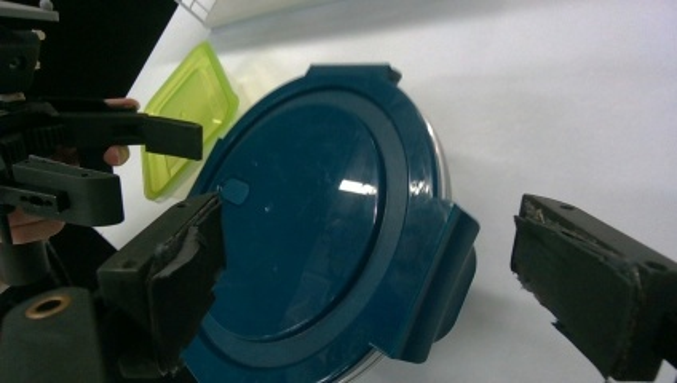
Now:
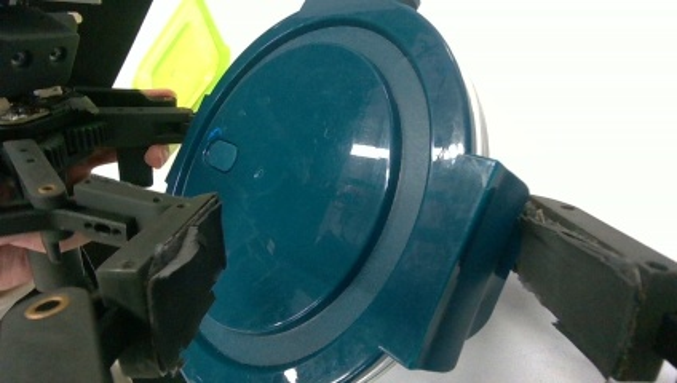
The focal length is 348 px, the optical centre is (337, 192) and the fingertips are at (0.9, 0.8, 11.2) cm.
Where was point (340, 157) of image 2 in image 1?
[338, 197]
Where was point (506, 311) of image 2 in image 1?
[469, 327]
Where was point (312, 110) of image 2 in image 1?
[314, 158]
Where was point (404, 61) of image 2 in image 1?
[389, 124]
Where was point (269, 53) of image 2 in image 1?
[276, 108]
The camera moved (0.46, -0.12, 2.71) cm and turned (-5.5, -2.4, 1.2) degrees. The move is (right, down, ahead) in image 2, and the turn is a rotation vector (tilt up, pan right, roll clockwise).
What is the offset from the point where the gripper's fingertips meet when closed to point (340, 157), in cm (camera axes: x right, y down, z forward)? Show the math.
Same point in image 1: (338, 197)
Lens distortion: small
With the camera's turn undone = (338, 197) rotated by (5.5, 2.4, -1.2) degrees = (352, 163)
Disparity in x = 352 − 340 = 12 px
Pixels from centre = 352 − 337 = 15 px
Depth = (focal length × move right − pixels from centre × move ahead) ÷ disparity = (348 × 0.46 − 15 × 2.71) ÷ 12 = (160.08 − 40.65) ÷ 12 = 119.43 ÷ 12 = 10.0 cm
Right of the camera = (x − centre x) × depth ÷ focal length = (340 − 337) × 10.0 ÷ 348 = 0.1 cm
Down from the camera = (y − centre y) × depth ÷ focal length = (157 − 192) × 10.0 ÷ 348 = -1.0 cm
From the fingertips = (right, down, depth) − fingertips = (0.1, -1.0, 10.0) − (0.9, 0.8, 11.2) = (-0.8, -1.8, -1.2) cm
Is that point where the fingertips would close? no
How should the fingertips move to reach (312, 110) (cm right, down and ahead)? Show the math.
Same point in image 1: (314, 158)
Lens distortion: small, but the point shifts too little to triangulate reliably
Estimated depth ≈ 11.6 cm
Right of the camera = (x − centre x) × depth ÷ focal length = (312 − 337) × 11.6 ÷ 348 = -0.8 cm
Down from the camera = (y − centre y) × depth ÷ focal length = (110 − 192) × 11.6 ÷ 348 = -2.7 cm
From the fingertips = (right, down, depth) − fingertips = (-0.8, -2.7, 11.6) − (0.9, 0.8, 11.2) = (-1.7, -3.5, 0.4) cm
Is that point where the fingertips would close? no
